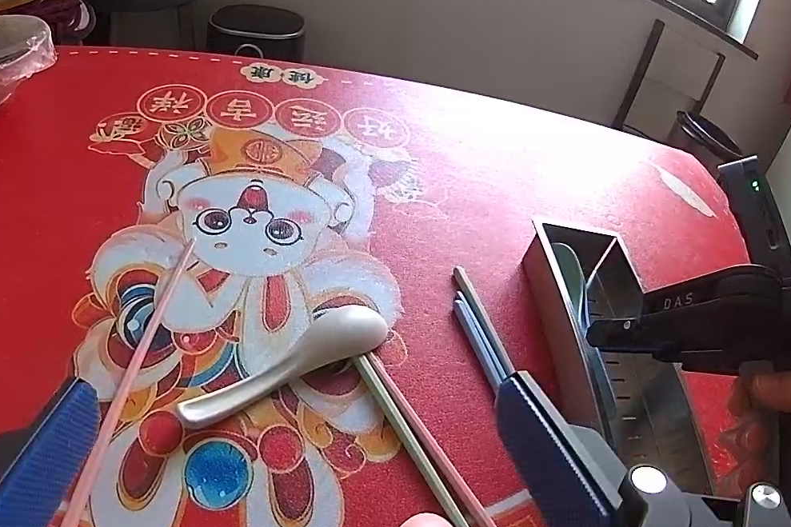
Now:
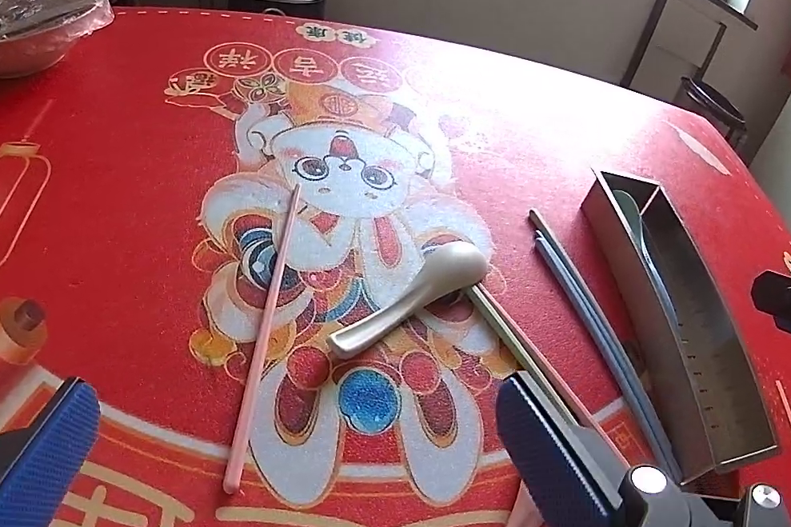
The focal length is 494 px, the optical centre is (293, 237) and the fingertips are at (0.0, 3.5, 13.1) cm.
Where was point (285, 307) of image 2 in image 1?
[150, 368]
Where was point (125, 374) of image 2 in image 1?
out of view
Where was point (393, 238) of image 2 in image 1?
[283, 299]
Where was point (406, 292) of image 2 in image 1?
[281, 360]
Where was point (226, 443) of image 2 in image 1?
[66, 497]
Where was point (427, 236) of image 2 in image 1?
[323, 297]
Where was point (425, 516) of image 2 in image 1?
out of view
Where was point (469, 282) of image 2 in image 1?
[359, 351]
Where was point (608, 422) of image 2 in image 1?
[503, 518]
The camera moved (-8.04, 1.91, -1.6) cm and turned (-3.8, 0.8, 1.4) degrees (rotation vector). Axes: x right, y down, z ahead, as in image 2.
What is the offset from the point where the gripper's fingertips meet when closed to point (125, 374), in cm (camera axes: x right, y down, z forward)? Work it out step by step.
Same point in image 1: out of view, so can't triangulate
Depth ≈ 24.7 cm
Right of the camera ≈ -9.0 cm
Down from the camera ≈ 7.4 cm
From the fingertips = (right, down, depth) - fingertips = (-9.0, 7.4, 24.7) - (0.0, 3.5, 13.1) = (-9.0, 3.9, 11.6) cm
Between the fingers? no
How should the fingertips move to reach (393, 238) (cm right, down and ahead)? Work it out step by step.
Same point in image 1: (283, 299)
Lens distortion: small
Without the rotation = (283, 299) rotated by (3.8, -0.8, -1.4) degrees = (277, 266)
Disparity in x = 277 - 393 = -116 px
Pixels from centre = 277 - 293 = -16 px
Depth = (focal length · move right - pixels from centre · move ahead) / disparity = (494 · (-8.04) - (-16) · (-1.6)) / (-116) = (-3971.76 - 25.6) / (-116) = -3997.36 / (-116) = 34.5 cm
Right of the camera = (x - centre x) · depth / focal length = (393 - 293) · 34.5 / 494 = 7.0 cm
Down from the camera = (y - centre y) · depth / focal length = (238 - 237) · 34.5 / 494 = 0.1 cm
From the fingertips = (right, down, depth) - fingertips = (7.0, 0.1, 34.5) - (0.0, 3.5, 13.1) = (7.0, -3.4, 21.4) cm
Between the fingers? no
